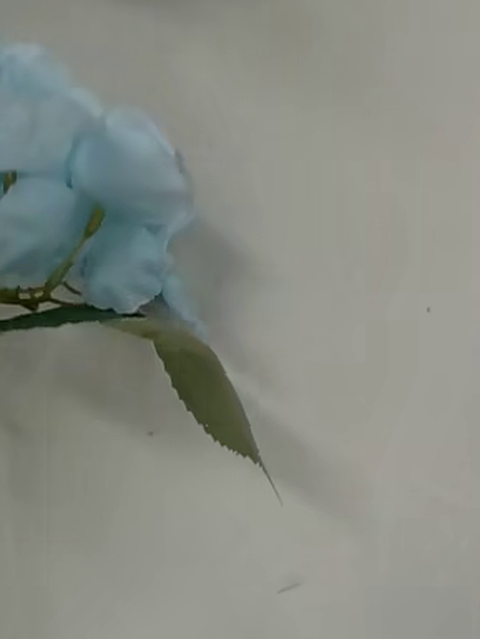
Range to pixel 331,614? A rough figure will do. Use a full sentence. In this image, the depth of pixel 331,614 is roughly 23 centimeters.
Distance of pixel 396,402 from the lens? A rough figure will do. Use a full sentence. The scene depth at pixel 396,402 is 22 centimeters.
What's the 3D distance pixel 326,394 to pixel 264,455? A rough figure will do. Use a full sentence. Pixel 264,455 lies at a distance from pixel 326,394 of about 3 centimeters.
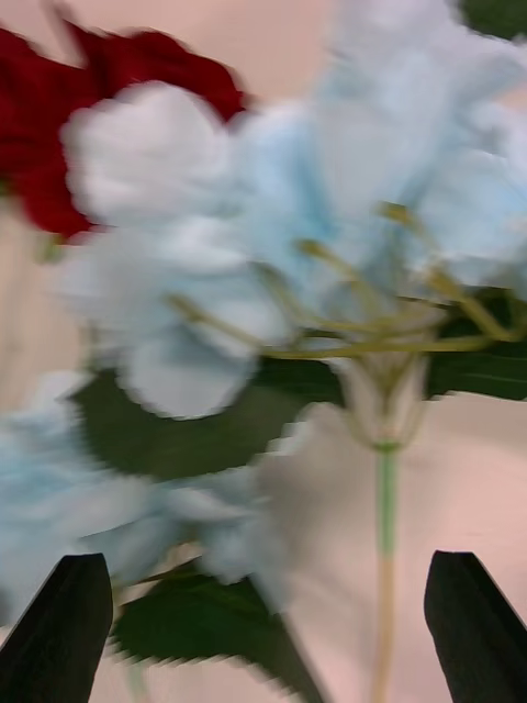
Range to pixel 60,618? A rough figure will do. Use a full sentence. In this image, the depth of pixel 60,618 is roughly 8 centimeters.
Distance of pixel 404,682 from the lens? A rough figure will do. Use a full sentence. The scene depth at pixel 404,682 is 18 centimeters.
What's the 3D distance pixel 324,633 to pixel 60,618? A rough figure will do. Use a full sentence. Pixel 60,618 lies at a distance from pixel 324,633 of about 15 centimeters.
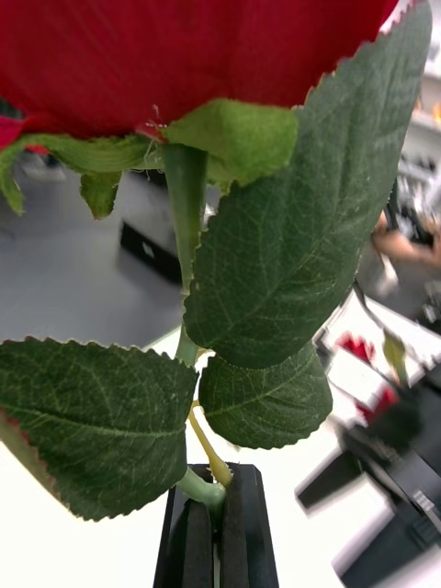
Range to pixel 153,273? A rough figure will do. Use a full sentence. In this image, the depth of pixel 153,273 is roughly 221 centimeters.
Distance of pixel 26,263 from the lens? A rough figure will do. Use a full sentence. The scene depth at pixel 26,263 is 190 centimeters.
What's the 3D distance pixel 84,236 to pixel 319,559? A rough figure will do. Use a full sentence. Pixel 319,559 lies at a distance from pixel 84,236 of about 225 centimeters.
